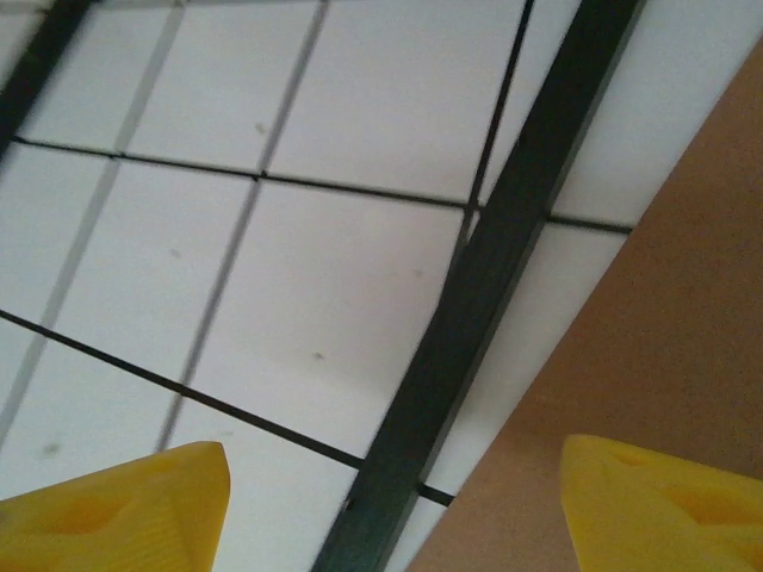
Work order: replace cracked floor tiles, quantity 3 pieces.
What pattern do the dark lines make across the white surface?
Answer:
They cross each other to form a grid.
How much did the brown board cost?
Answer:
I can't tell what the brown board cost from a photo.
Where's the brown board at [644, 335] relative to the claw, left or right?
Answer:
Right
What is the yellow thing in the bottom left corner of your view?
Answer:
One of your gripper's fingers.
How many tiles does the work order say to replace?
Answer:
The work order says to replace 3 tiles.
